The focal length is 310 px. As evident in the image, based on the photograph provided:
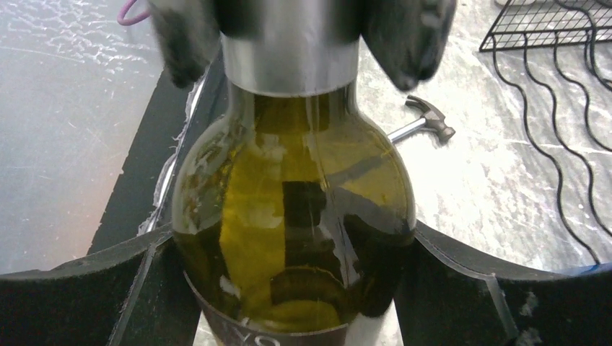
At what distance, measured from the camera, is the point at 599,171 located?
1.099 ft

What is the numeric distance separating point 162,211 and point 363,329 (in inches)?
10.82

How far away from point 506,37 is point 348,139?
17.80 inches

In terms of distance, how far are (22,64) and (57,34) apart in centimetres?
5.7

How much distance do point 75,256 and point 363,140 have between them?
332mm

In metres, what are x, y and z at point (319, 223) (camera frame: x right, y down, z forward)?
(0.002, 0.013, 0.076)

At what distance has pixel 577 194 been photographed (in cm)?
32.5

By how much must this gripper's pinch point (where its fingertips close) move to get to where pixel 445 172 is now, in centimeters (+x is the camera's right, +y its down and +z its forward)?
(15.0, -1.7, 18.6)

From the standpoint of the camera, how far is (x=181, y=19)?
45mm

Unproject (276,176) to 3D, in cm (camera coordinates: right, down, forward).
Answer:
(-0.8, 0.1, 7.5)

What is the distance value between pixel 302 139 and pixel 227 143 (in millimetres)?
20

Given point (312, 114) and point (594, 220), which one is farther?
point (594, 220)

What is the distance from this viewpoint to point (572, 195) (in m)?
0.325

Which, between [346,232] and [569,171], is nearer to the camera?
[346,232]

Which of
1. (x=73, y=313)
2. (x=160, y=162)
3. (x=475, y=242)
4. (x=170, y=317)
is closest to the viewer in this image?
(x=73, y=313)

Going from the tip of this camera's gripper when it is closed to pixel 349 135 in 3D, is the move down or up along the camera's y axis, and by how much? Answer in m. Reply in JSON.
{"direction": "up", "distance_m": 0.028}

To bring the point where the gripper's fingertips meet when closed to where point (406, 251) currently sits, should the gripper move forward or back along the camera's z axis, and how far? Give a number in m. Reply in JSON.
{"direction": "back", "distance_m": 0.051}

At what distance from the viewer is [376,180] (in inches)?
3.22

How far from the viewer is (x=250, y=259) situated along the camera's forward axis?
0.077 m

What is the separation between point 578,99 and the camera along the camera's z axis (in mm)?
373

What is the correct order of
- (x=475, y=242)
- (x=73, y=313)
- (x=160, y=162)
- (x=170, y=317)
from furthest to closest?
(x=160, y=162)
(x=475, y=242)
(x=170, y=317)
(x=73, y=313)

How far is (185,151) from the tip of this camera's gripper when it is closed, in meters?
0.234

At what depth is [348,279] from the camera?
8.2 centimetres

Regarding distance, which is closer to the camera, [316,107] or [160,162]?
[316,107]

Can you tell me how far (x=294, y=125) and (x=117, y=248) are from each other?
0.216 feet

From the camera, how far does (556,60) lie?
0.394 m

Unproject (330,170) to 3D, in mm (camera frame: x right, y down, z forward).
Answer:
(5, 0, 76)
